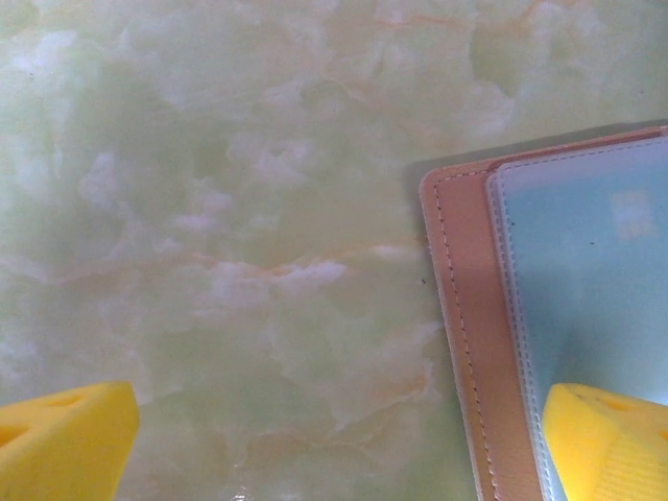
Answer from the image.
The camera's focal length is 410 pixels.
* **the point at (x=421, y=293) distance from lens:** 10.5 cm.
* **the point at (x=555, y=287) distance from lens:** 9.9 cm.
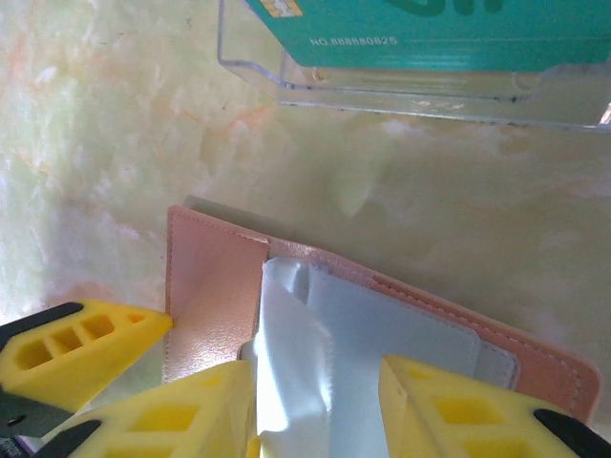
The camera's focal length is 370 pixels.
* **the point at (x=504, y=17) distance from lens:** 7.8 cm.
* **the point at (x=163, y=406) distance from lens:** 7.1 cm.
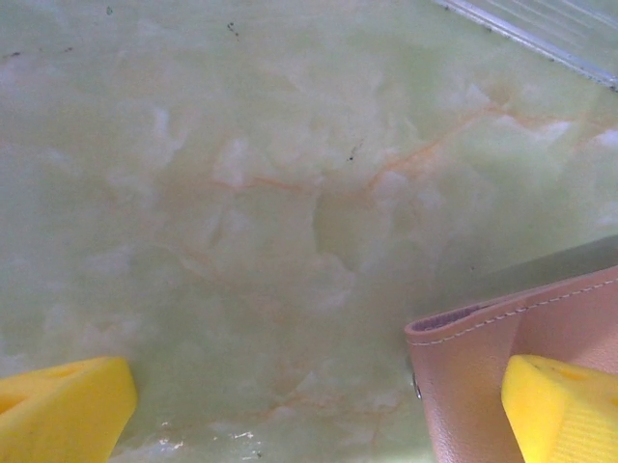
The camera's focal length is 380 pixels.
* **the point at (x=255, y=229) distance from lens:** 9.5 cm.
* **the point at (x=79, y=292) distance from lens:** 9.1 cm.
